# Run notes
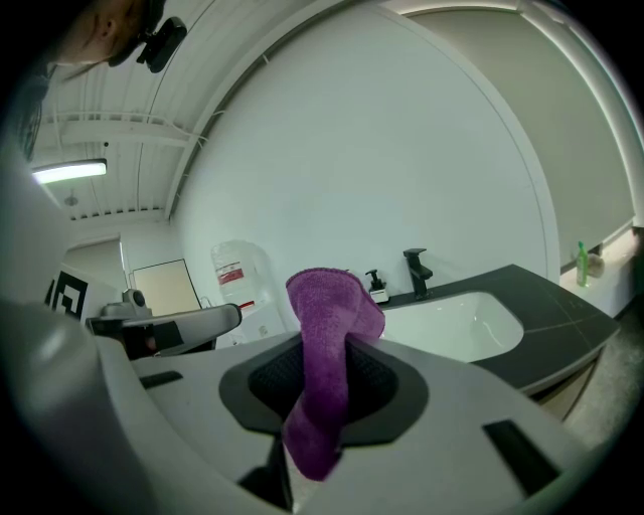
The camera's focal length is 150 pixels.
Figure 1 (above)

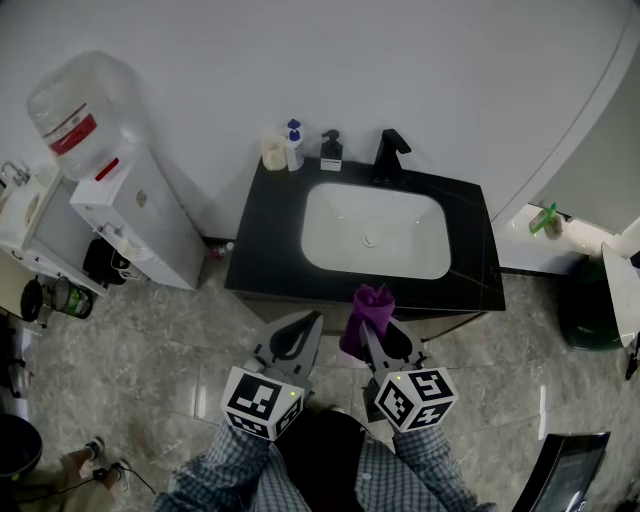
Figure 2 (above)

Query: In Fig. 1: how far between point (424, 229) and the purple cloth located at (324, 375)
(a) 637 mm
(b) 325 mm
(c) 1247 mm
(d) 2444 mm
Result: (a) 637 mm
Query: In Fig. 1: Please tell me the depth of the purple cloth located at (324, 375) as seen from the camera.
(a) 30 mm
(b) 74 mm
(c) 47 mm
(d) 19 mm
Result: (b) 74 mm
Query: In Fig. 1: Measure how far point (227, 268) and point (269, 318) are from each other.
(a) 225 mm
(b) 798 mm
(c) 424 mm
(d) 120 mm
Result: (c) 424 mm
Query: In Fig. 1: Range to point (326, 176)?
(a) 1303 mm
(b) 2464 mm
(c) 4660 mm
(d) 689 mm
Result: (d) 689 mm
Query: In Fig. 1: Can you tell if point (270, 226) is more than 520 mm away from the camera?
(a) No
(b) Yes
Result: (b) Yes
